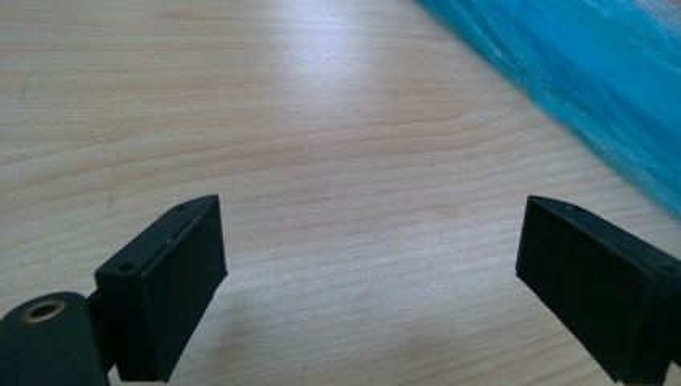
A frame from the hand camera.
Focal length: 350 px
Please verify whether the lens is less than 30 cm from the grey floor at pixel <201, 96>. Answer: This photo doesn't show any grey floor.
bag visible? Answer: Yes.
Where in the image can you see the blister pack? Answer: I don't see a blister pack.
